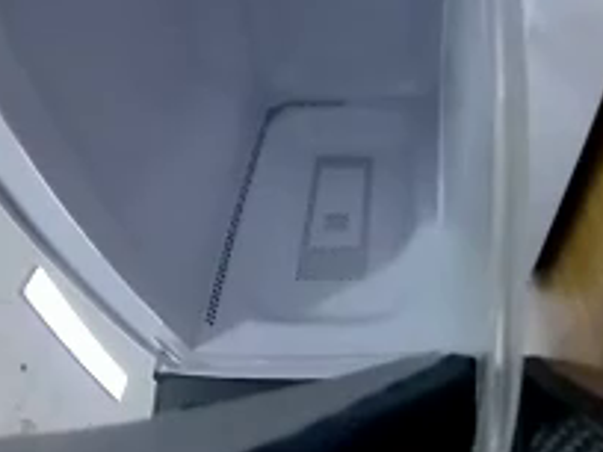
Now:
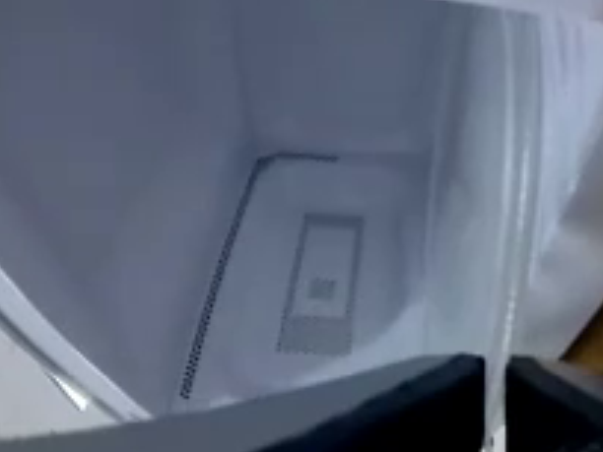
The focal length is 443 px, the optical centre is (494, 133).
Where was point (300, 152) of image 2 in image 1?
[308, 100]
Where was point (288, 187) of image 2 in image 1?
[299, 133]
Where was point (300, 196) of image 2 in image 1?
[310, 140]
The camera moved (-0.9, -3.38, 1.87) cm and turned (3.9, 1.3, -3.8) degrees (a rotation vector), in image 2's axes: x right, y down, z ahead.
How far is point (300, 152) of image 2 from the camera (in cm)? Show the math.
Match in image 1: (308, 100)
Lens distortion: too large to triangulate
Depth by eye: about 40.1 cm
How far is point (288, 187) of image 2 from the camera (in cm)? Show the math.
Match in image 1: (299, 133)
Lens distortion: too large to triangulate
Depth by eye: about 38.1 cm
